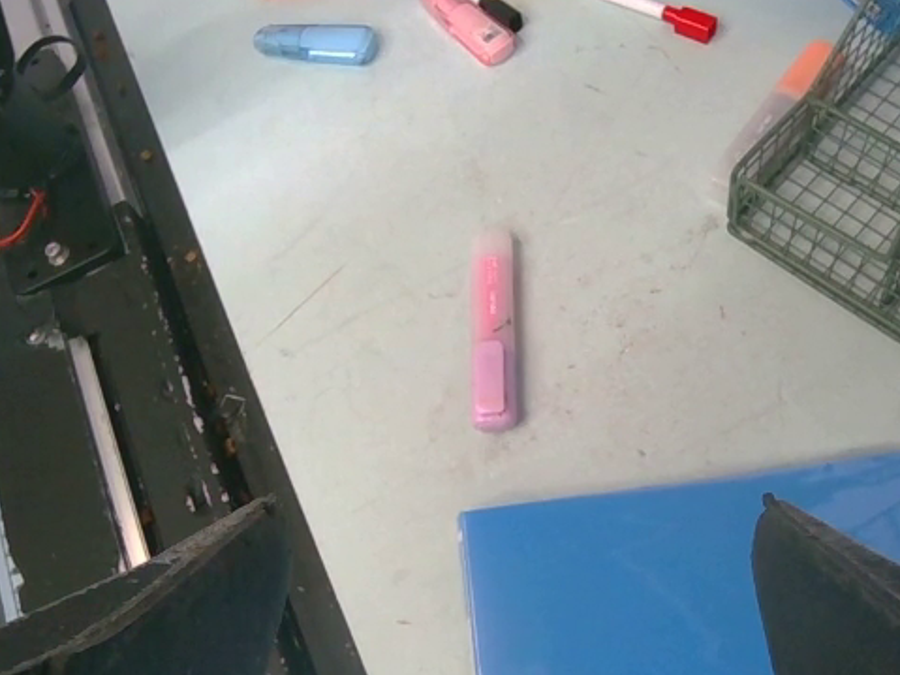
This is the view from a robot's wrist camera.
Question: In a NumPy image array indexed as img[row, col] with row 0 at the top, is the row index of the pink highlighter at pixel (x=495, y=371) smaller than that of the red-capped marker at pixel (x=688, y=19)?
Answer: No

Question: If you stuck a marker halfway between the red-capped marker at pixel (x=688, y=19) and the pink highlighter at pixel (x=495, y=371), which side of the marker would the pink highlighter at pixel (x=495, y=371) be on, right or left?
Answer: Left

